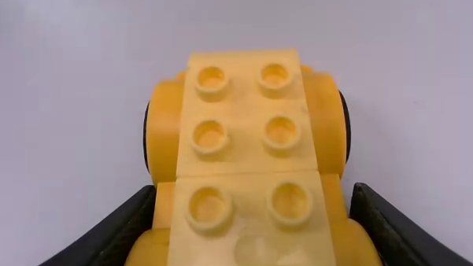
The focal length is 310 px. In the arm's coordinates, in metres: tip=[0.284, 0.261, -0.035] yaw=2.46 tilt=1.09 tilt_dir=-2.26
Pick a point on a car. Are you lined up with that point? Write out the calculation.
Car: pixel (250, 134)
Where the gripper would land if it went straight down: (255, 202)
Gap right in the image ≈ -0.001 m
Gap up in the image ≈ 0.007 m
Image right, in the arm's axes = (cos(yaw), sin(yaw)) = (cos(2.46), sin(2.46)) = (-0.777, 0.630)
Image up, in the arm's axes = (-sin(yaw), cos(yaw)) = (-0.630, -0.777)
Move = gap right × image right + gap up × image up = -0.001 × (-0.777, 0.630) + 0.007 × (-0.630, -0.777) = (-0.004, -0.006) m
New position = tip + move = (0.284, 0.261) + (-0.004, -0.006) = (0.280, 0.255) m
Length of the move = √((-0.004)² + (-0.006)²) = 0.007 m
Lined up (within 0.02 m)? 0.007 < 0.02, so yes
